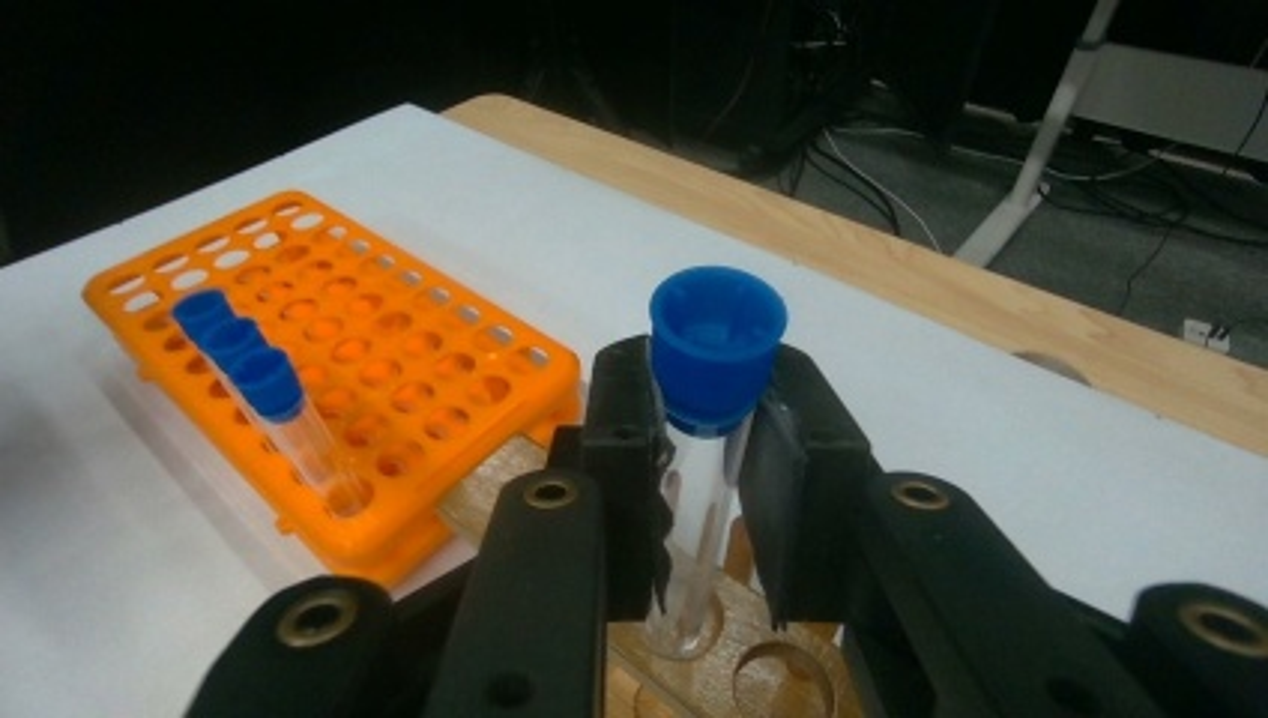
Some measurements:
the blue-capped test tube at [261, 372] span across: 0.015 m
the blue cap at [719, 315] width (real): 0.014 m
distant one of the blue-capped test tube at [261, 372], the blue cap at [719, 315]: the blue-capped test tube
